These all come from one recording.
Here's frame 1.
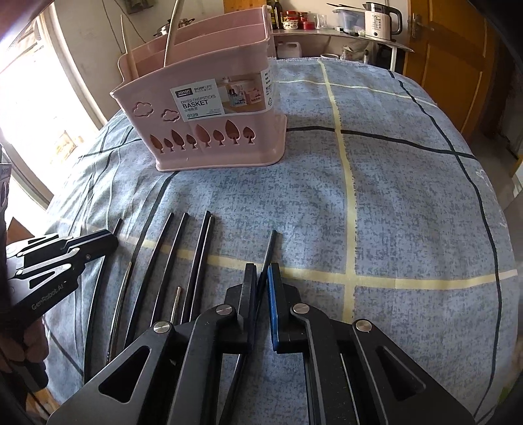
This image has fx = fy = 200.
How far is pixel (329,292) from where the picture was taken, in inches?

Approx. 4.4 in

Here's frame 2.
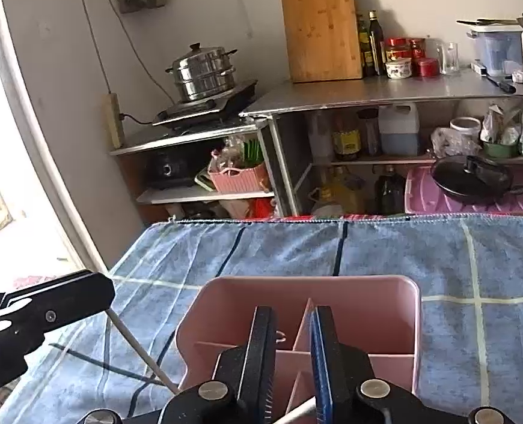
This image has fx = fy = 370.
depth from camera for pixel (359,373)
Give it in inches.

Approx. 3.3 in

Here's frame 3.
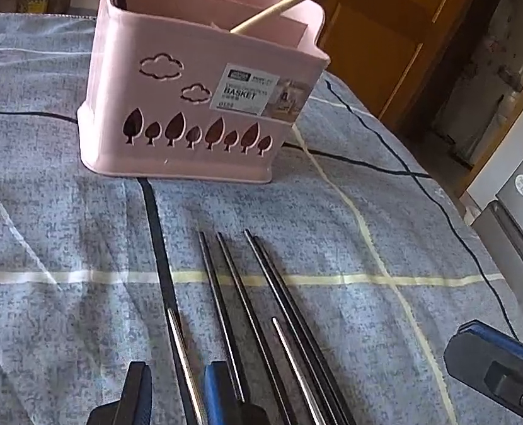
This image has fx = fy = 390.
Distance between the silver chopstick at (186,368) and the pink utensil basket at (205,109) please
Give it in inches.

Approx. 6.2 in

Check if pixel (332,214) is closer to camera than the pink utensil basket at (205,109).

No

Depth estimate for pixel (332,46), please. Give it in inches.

Approx. 59.0 in

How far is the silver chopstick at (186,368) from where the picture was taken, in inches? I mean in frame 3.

Approx. 6.4 in

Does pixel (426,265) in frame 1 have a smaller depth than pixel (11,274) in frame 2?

Yes

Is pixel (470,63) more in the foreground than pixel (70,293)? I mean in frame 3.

No

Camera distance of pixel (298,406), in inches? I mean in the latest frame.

Approx. 6.7 in

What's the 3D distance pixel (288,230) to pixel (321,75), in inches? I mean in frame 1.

Approx. 12.7 in

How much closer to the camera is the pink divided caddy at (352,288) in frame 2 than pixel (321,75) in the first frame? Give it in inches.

2.2 in

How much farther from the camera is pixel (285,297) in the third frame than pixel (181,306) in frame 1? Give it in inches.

3.8 in

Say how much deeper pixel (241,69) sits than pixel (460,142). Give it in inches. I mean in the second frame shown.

Approx. 14.8 in

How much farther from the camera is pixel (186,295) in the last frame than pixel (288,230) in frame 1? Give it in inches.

2.0 in

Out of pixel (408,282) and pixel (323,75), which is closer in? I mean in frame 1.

Pixel (408,282)

